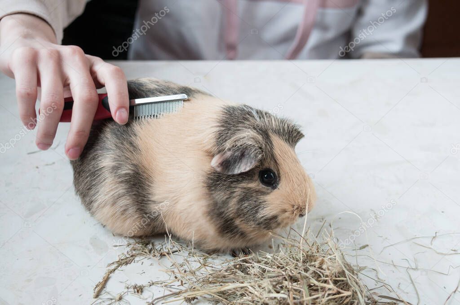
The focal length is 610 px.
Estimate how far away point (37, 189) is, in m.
0.56
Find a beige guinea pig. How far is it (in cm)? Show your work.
Pixel: (195, 172)
Opposite edges: (72, 165), (309, 177)
Span in pixels = sqrt((309 - 72)^2 + (177 - 165)^2) = 237 px
Actual span ≈ 18.5 cm
Distance from the camera = focal length * actual span / span in pixels = 610 * 18.5 / 237 = 47.6 cm
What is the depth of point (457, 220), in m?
0.53
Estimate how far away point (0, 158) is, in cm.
58.8
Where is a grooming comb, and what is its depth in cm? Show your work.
Pixel: (134, 107)
Opposite edges: (62, 111), (183, 103)
Span in pixels = sqrt((183 - 62)^2 + (111 - 103)^2) = 121 px
Actual span ≈ 9.7 cm
Distance from the camera = focal length * actual span / span in pixels = 610 * 9.7 / 121 = 48.9 cm
